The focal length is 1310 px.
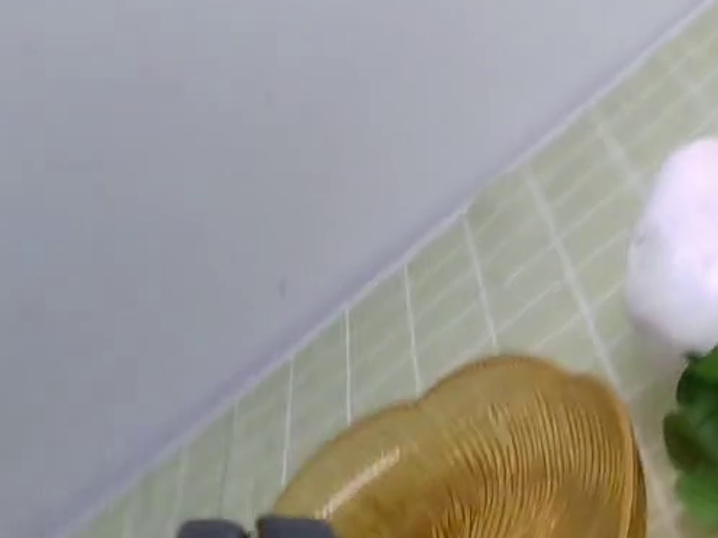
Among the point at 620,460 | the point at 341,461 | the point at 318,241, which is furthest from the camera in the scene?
the point at 318,241

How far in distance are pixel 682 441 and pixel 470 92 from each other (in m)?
0.281

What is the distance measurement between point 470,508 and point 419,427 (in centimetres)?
4.3

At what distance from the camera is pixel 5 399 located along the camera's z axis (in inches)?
27.91

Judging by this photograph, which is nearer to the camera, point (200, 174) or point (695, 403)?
point (695, 403)

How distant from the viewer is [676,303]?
46.5 centimetres

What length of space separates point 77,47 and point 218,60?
69mm

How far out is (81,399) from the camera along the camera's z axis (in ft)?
2.360

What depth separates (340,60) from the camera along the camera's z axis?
2.165 ft

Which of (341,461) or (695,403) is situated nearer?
(695,403)

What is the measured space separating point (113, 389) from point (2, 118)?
0.171 m

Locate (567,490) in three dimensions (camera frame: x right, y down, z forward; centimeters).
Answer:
(7.5, 8.0, 48.6)

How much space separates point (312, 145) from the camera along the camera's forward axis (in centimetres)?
67.9

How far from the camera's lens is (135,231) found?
679 millimetres

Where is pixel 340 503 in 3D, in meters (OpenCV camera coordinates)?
(-0.008, 0.098, 0.550)

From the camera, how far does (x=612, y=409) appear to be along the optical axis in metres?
0.457

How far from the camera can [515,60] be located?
0.683 meters

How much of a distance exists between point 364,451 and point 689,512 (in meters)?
0.154

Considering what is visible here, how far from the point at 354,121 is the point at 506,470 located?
0.228 metres

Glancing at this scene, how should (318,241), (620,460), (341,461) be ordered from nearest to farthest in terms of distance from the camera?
(620,460), (341,461), (318,241)

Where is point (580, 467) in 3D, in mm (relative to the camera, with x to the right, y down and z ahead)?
(78, 70, 476)

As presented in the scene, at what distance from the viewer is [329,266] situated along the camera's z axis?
71.3cm
